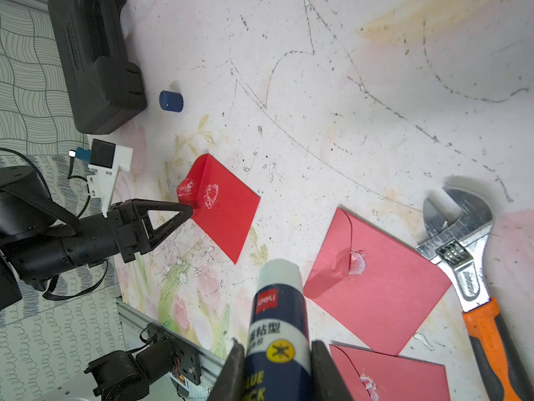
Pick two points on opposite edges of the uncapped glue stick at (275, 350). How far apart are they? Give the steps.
Real size ≈ 2.2 cm
Edges: (246, 349), (310, 352)
Size in pixels = √((310 - 246)² + (352 - 349)²) = 64 px
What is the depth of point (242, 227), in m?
0.340
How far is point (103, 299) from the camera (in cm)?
70.9
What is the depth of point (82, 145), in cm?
67.0
